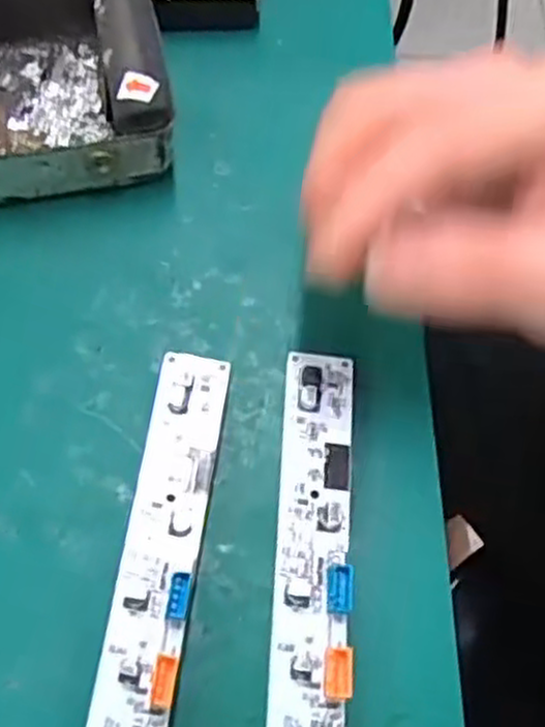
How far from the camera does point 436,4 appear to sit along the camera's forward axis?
1316 millimetres

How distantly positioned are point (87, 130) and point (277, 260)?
0.290 feet

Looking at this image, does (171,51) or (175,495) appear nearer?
(175,495)

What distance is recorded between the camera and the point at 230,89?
31.4cm

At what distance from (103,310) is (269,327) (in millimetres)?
57

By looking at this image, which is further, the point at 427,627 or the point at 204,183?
the point at 204,183

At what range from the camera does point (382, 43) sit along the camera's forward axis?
337 mm

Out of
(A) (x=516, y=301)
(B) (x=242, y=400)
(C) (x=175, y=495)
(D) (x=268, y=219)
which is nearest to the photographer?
(A) (x=516, y=301)

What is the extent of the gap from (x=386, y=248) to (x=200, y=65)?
0.155 m

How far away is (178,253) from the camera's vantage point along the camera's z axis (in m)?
0.284

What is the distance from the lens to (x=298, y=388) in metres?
0.253

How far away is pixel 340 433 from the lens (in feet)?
0.822

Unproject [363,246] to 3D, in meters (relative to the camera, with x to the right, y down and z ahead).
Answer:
(0.022, -0.029, 0.202)

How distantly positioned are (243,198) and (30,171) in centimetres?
7.6

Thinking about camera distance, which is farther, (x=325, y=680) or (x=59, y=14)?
(x=59, y=14)

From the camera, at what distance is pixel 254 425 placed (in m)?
0.260

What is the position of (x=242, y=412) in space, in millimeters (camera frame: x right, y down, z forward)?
(-10, 16, 261)

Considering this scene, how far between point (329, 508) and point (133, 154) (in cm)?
13.6

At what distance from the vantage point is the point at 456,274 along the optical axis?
20.8cm

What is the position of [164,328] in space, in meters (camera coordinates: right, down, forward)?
(-0.037, -0.012, 0.272)

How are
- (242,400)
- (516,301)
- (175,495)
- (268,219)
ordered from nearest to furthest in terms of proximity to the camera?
1. (516,301)
2. (175,495)
3. (242,400)
4. (268,219)

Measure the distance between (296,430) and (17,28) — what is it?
19.2 cm

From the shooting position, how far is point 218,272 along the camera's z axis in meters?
0.282
